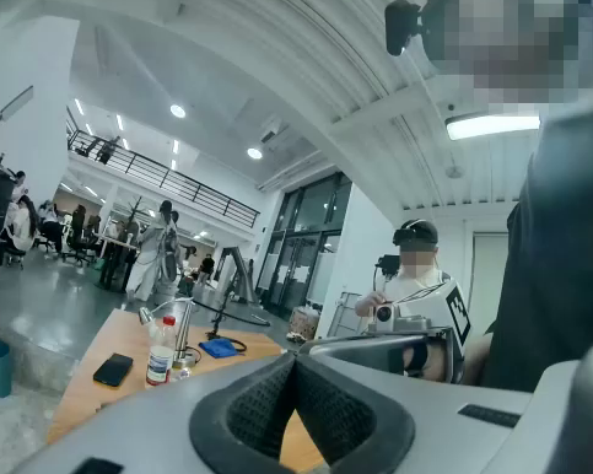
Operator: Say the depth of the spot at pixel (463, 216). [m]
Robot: 2.104 meters
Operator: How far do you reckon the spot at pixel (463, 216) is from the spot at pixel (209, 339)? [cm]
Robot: 318.7 centimeters
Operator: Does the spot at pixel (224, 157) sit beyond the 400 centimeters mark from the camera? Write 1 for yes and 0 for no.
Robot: 1
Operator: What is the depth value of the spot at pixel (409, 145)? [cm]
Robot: 176.4 centimeters
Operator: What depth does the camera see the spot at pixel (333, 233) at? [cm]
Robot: 438.2 centimeters
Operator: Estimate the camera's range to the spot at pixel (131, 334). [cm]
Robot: 54.2 centimeters
